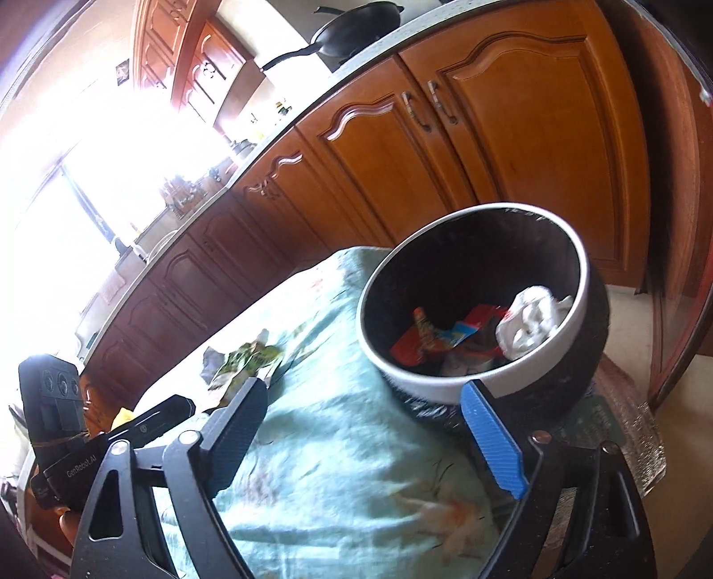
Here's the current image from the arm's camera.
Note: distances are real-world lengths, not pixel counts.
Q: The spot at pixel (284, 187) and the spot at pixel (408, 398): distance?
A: 112.1 cm.
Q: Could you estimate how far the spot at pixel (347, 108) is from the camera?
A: 58.6 cm.
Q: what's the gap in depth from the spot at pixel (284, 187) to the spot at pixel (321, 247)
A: 25.6 cm.
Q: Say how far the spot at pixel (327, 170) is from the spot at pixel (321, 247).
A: 52.5 cm.
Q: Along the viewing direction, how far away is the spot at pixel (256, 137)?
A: 130.0 cm.
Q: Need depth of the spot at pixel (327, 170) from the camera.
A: 84.5 cm.
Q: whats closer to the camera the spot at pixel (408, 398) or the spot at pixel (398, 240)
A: The spot at pixel (408, 398).
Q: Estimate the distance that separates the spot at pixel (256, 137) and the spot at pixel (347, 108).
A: 102.8 cm.
